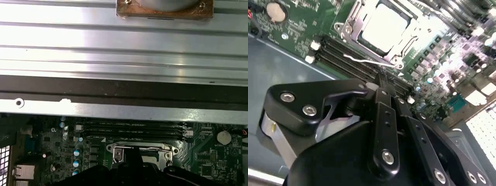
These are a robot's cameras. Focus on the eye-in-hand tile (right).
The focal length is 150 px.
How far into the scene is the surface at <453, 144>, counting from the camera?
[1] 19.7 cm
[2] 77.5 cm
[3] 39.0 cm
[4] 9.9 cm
4
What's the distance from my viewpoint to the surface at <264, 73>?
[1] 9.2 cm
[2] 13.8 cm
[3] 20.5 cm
3
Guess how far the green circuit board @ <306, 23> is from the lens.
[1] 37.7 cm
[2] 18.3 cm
2
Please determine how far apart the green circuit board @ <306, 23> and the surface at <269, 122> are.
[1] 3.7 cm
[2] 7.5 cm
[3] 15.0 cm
3
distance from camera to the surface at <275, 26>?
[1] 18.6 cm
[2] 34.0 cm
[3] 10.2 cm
1
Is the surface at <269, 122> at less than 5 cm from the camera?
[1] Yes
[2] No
2
